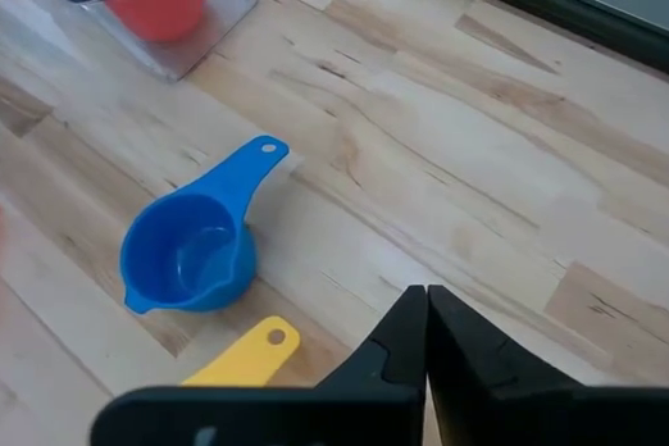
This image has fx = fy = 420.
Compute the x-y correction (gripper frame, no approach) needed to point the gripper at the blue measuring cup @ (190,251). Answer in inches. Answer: left 6.3; down 2.7
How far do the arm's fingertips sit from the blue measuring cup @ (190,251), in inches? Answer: 10.3
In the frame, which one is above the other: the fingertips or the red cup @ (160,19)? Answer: the red cup @ (160,19)
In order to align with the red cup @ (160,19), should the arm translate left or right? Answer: left
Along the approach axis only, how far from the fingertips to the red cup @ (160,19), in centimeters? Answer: 30.9
